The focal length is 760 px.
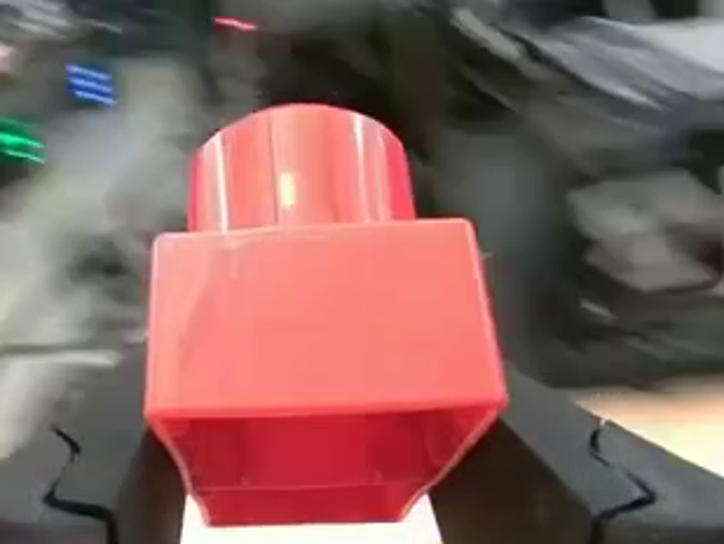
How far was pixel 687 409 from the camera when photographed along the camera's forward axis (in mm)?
535

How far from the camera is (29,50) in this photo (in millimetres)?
3691

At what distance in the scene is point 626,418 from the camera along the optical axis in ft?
1.75

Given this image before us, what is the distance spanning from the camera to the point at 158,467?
7.4cm

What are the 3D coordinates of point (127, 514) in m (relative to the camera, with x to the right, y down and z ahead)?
(-0.020, 0.021, 0.063)

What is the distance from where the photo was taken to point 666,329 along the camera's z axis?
1.889ft

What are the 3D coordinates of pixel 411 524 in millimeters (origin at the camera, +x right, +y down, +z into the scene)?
(26, 146, 464)

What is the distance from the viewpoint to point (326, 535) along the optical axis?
46.0cm

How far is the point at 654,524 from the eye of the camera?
62 mm

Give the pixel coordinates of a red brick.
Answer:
(322, 331)

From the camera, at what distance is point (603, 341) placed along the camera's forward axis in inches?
22.64

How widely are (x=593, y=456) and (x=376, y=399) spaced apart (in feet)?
0.07

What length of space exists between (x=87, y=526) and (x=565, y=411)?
0.05 m

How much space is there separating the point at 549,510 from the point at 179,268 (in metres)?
0.04

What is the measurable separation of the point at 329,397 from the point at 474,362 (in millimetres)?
13
